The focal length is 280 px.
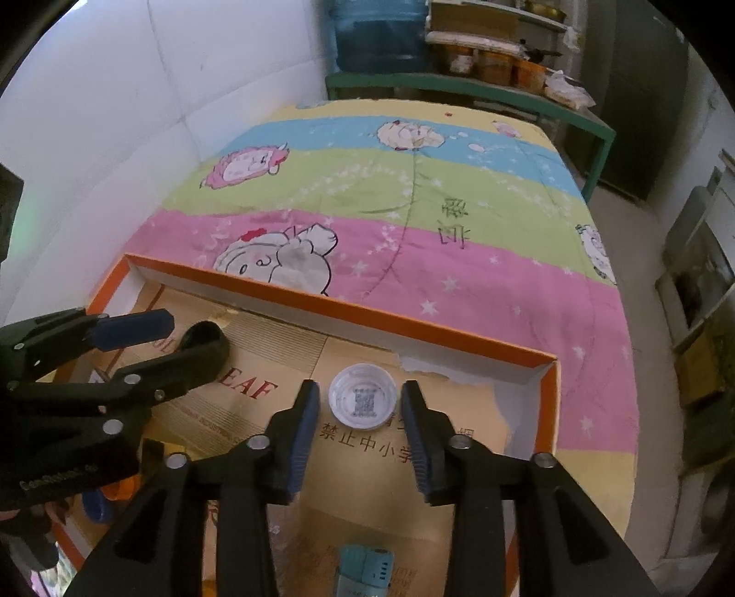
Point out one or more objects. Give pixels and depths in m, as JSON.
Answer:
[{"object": "white cap", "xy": [363, 402], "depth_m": 0.127}]

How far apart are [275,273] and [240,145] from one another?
0.299m

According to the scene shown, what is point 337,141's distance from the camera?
0.297 meters

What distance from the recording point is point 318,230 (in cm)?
20.1

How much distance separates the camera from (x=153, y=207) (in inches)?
10.91

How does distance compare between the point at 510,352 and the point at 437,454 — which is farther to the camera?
the point at 510,352

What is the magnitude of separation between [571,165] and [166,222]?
80.34 inches

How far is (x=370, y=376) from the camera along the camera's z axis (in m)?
0.131

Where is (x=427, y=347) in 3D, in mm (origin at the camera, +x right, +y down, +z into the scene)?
(30, 15, 128)

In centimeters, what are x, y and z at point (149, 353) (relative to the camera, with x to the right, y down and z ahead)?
(-14.6, 2.7, 15.3)

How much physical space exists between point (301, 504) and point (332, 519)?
1.6 centimetres

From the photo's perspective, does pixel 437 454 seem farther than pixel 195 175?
No

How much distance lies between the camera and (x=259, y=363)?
0.145 m

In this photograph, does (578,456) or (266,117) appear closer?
(578,456)

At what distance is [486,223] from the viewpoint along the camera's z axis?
0.198m

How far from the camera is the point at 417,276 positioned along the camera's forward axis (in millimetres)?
173

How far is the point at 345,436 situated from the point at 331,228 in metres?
0.145

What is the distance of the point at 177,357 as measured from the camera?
0.111 metres
